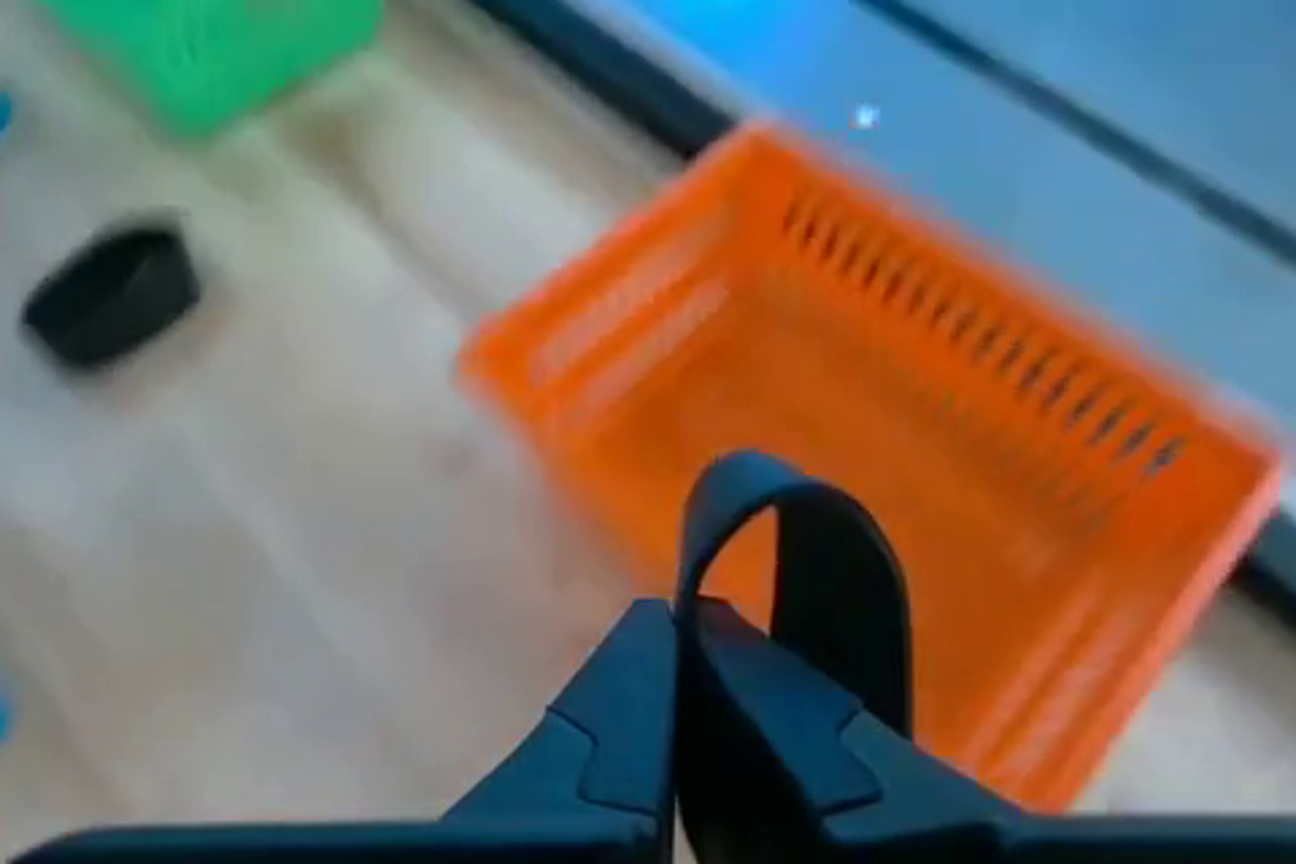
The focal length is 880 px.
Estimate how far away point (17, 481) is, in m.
0.246
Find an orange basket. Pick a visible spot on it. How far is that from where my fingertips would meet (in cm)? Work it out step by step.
Where the fingertips would meet: at (690, 637), depth ≈ 10.9 cm
Orange basket: at (778, 322), depth ≈ 26.6 cm
Ahead = object depth - fingertip depth = 26.6 - 10.9 = 15.7 cm
Right of the fingertips ≈ 4.2 cm
Down from the fingertips ≈ -6.8 cm
Total distance = sqrt(ahead^2 + right^2 + down^2) = sqrt(15.7^2 + 4.2^2 + (-6.8)^2) = 17.6 cm
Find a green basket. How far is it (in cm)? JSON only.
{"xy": [206, 55], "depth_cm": 28.7}
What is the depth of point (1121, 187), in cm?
111.7
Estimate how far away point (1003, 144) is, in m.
1.150
